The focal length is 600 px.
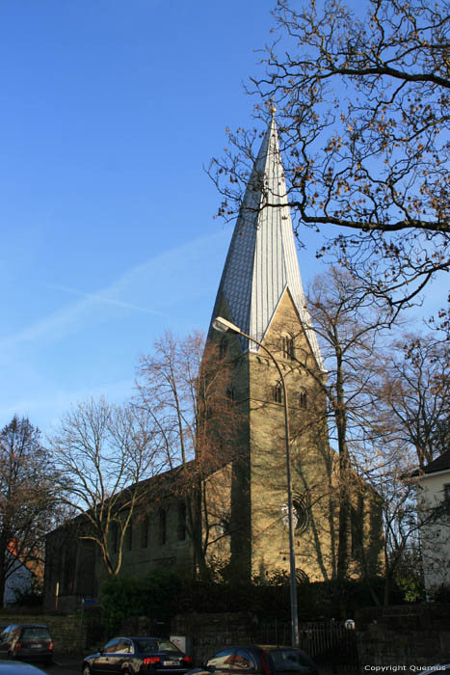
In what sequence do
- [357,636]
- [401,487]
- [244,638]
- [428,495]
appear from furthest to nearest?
[428,495] → [401,487] → [244,638] → [357,636]

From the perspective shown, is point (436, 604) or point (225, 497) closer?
point (436, 604)

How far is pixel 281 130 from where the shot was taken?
12039 mm

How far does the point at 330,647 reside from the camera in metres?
16.3

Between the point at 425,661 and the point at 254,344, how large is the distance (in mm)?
27148

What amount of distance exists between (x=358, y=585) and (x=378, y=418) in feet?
24.5

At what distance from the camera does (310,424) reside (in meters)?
28.4

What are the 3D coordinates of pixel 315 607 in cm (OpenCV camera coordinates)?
(325, 965, 2158)

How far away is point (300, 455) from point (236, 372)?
347 inches

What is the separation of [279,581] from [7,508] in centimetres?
1497

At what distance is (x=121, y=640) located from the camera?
50.4 feet

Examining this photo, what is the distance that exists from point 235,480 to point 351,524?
965 cm

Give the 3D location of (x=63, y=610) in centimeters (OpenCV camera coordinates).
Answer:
(-1221, 2060, 4541)

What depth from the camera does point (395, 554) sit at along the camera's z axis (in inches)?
897

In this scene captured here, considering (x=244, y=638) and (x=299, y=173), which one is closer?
(x=299, y=173)

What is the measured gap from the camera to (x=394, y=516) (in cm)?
2230

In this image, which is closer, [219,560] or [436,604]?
[436,604]

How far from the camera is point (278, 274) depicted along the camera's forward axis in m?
42.1

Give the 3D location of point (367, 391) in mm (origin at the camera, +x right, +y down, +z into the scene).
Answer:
(6712, 2517, 28344)

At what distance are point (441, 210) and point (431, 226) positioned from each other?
0.54 metres

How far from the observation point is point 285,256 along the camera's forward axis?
42.8m

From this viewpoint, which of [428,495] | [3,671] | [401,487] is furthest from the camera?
[428,495]

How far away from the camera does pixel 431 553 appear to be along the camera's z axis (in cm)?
2606
